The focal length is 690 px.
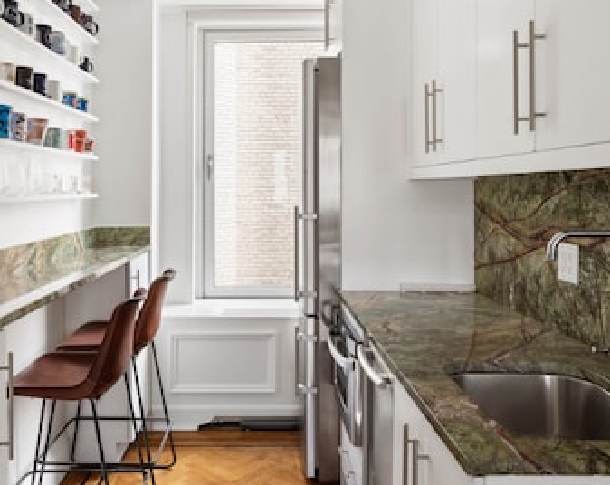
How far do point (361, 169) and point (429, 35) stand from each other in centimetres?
66

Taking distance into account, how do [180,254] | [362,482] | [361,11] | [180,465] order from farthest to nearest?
[180,254] → [180,465] → [361,11] → [362,482]

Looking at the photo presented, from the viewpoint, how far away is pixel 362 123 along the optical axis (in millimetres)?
2966

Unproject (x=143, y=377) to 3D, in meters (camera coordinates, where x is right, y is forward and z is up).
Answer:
(-0.89, 3.82, -0.73)

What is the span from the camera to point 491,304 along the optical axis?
277 cm

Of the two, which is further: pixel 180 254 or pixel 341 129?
pixel 180 254

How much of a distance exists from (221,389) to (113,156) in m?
1.44

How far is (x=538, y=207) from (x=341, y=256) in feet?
2.92

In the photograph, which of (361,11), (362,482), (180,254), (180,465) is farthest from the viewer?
(180,254)

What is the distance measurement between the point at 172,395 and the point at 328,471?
42.0 inches

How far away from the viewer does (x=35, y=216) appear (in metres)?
2.92

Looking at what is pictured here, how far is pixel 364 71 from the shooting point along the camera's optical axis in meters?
2.94

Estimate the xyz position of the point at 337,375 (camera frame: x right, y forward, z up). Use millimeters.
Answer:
(129, 2940, -544)

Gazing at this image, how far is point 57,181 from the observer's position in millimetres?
3093

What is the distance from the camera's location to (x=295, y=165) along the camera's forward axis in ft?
13.7

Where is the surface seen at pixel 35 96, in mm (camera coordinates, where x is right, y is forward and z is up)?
(-1075, 2643, 580)

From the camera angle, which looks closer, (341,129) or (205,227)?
(341,129)

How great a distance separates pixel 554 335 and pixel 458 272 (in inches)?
34.5

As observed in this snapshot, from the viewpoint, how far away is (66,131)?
3258mm

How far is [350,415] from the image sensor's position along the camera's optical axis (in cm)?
263

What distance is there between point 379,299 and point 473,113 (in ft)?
3.29

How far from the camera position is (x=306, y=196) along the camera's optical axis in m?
3.16

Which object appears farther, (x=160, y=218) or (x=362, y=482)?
(x=160, y=218)
